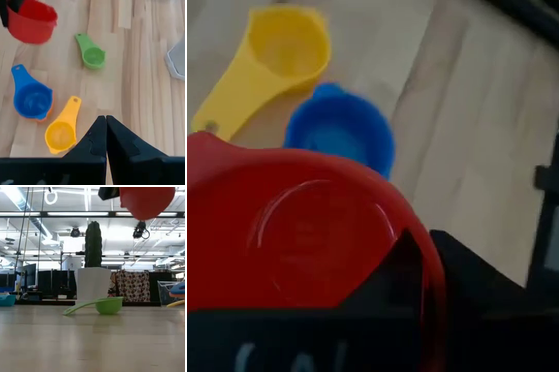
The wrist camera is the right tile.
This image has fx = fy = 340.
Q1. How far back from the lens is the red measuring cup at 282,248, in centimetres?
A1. 12.6 centimetres from the camera.

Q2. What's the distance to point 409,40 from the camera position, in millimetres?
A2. 353 millimetres from the camera.

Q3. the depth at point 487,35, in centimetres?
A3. Close to 38.8 centimetres.

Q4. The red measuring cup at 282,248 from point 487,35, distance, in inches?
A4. It comes to 14.6 inches.

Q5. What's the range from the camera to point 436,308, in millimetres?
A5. 83 millimetres from the camera.

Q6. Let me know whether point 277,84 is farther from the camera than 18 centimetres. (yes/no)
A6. Yes.

